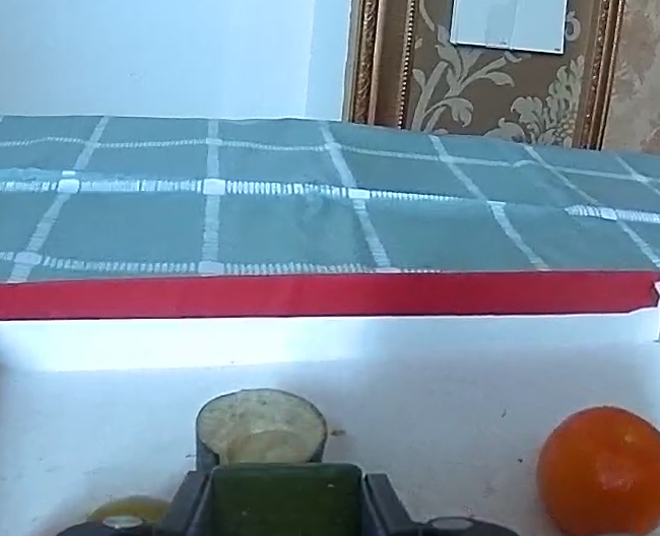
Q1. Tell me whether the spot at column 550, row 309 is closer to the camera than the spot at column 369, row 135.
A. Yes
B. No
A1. A

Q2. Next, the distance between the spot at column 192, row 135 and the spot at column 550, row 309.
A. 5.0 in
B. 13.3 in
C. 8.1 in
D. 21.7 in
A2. B

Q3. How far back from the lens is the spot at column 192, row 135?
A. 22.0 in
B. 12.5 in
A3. A

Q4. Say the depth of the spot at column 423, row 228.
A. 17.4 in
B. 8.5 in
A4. A

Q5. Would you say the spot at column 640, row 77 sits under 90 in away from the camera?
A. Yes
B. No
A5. A

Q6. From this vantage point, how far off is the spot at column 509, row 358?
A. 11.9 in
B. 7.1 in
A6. A

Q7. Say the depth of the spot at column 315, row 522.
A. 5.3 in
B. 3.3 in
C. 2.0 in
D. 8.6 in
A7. A

